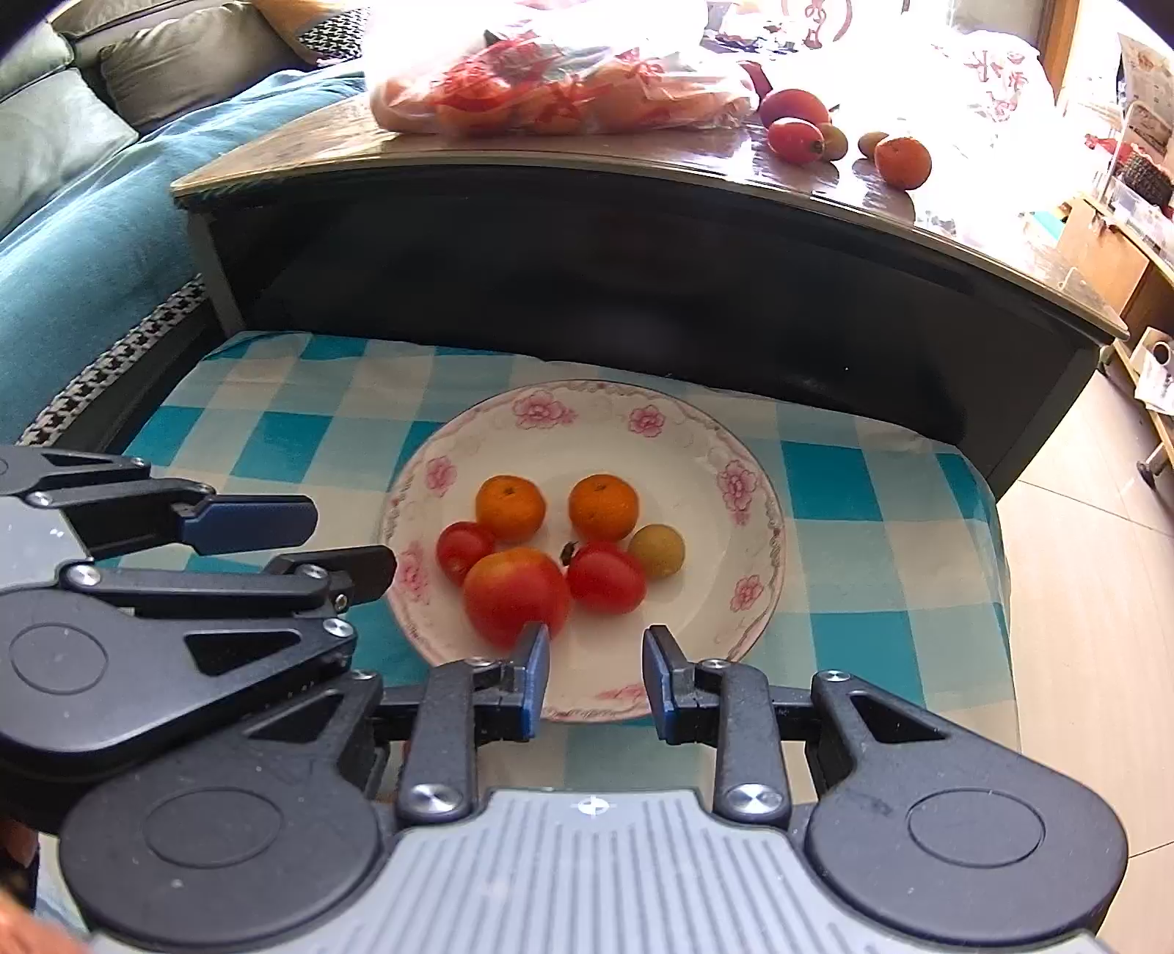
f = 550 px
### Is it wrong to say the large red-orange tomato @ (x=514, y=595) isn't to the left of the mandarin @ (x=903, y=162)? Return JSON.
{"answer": "yes"}

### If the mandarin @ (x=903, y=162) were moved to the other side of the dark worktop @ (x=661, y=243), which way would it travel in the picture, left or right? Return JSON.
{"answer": "left"}

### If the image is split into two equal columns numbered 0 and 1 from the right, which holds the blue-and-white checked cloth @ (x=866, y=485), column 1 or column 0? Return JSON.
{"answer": "column 0"}

